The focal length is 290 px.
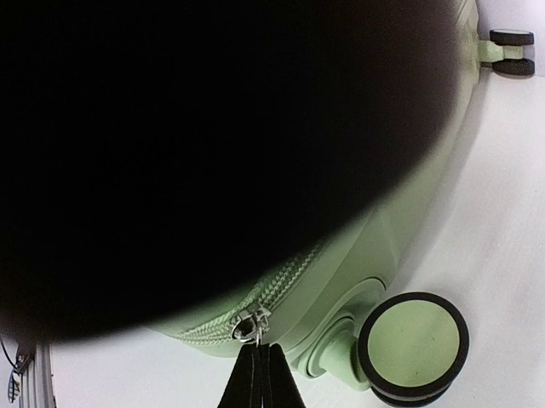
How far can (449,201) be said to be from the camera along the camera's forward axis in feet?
0.642

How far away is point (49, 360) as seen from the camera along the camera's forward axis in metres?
0.342

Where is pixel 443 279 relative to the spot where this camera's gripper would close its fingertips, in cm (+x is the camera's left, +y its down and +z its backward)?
(-11.7, -0.3, -7.2)

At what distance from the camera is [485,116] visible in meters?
0.217

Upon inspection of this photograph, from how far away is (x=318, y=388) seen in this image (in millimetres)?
164

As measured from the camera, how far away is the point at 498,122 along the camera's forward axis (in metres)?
0.205

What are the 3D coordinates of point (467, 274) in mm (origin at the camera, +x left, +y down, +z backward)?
(-132, 46, -157)

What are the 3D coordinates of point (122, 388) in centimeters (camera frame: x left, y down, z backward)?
(15.2, 19.4, -24.1)

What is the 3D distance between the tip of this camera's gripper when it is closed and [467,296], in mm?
139

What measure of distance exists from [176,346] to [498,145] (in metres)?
0.342

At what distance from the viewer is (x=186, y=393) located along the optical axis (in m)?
0.206

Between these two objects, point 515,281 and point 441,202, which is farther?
point 441,202

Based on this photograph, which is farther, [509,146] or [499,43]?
[499,43]

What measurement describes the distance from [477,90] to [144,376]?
0.454m

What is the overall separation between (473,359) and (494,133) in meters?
0.193

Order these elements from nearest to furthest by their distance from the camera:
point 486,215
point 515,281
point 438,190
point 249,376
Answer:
point 249,376, point 515,281, point 486,215, point 438,190

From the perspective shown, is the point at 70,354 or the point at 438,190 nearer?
the point at 438,190

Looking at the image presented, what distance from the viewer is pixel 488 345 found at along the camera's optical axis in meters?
0.123

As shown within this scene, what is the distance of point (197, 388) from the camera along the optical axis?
204mm

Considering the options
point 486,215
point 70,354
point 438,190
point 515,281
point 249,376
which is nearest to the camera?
point 249,376

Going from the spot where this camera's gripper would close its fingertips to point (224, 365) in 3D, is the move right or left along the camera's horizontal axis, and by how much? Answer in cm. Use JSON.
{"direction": "left", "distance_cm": 3.3}

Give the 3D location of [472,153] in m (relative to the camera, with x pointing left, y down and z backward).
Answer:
(-0.176, -0.044, -0.206)

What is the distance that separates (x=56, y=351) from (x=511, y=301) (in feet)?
1.850

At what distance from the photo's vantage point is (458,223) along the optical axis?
0.181 meters

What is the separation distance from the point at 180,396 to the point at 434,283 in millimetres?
219

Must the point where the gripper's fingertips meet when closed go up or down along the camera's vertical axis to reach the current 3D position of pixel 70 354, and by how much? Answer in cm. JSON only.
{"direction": "down", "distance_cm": 16.6}

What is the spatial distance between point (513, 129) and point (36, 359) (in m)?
0.730
